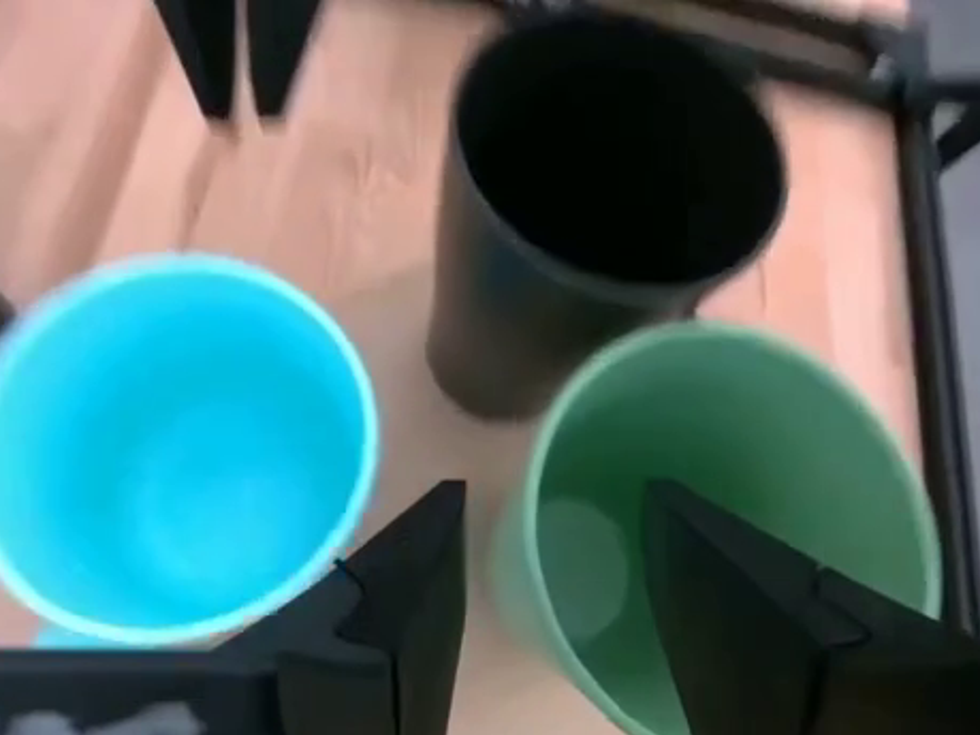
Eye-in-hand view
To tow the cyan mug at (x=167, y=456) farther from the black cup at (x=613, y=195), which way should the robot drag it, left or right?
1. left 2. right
1.
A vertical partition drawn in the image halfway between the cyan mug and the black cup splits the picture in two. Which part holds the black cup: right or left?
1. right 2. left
1.
